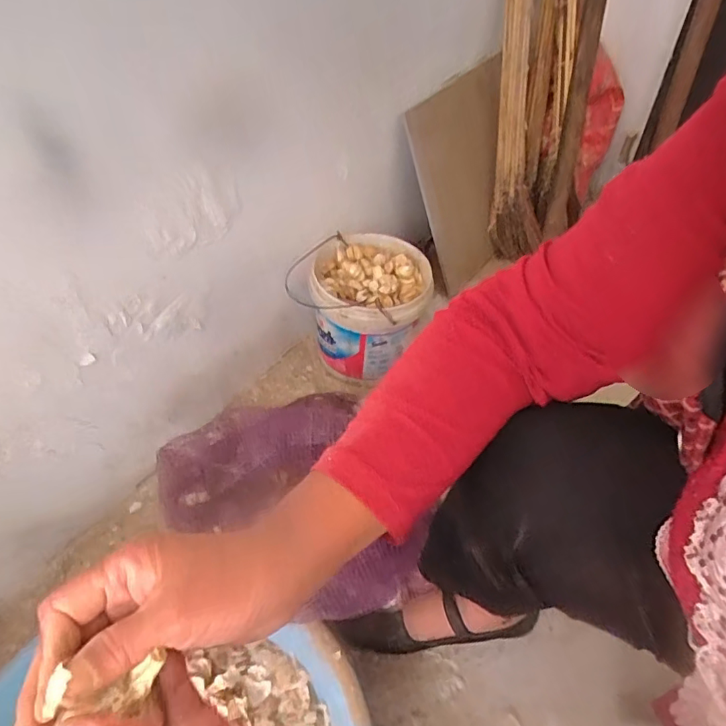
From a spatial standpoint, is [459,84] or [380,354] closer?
[380,354]

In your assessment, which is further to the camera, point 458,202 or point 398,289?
point 458,202

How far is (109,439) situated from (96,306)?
0.201m

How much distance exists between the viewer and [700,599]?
0.867 ft

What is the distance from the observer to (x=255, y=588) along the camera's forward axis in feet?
0.888

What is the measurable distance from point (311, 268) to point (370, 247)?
0.123 meters

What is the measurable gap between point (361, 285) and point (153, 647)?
70.5 cm

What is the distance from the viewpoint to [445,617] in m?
0.663

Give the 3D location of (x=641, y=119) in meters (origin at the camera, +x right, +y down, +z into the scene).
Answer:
(0.653, -0.573, 1.242)

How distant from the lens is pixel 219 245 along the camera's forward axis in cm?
77.7

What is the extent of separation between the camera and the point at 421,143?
41.01 inches

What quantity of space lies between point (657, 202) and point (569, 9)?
107.2 cm

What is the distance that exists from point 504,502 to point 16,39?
1.742 feet

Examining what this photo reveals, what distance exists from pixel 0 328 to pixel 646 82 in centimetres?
135.4

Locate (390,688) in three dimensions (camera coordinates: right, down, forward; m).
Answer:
(0.035, 0.411, 0.666)

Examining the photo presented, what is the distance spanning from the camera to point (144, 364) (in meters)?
0.734

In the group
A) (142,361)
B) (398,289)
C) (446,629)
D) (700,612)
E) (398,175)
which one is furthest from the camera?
(398,175)

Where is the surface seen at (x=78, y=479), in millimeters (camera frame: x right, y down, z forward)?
(-395, 162, 735)

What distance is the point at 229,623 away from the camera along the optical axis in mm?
260

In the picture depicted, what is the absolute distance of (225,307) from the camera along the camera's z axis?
84.3 centimetres

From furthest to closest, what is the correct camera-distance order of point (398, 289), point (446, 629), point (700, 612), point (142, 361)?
point (398, 289) → point (142, 361) → point (446, 629) → point (700, 612)

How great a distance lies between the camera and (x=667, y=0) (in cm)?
112.6

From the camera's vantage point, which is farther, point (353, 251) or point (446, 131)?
point (446, 131)
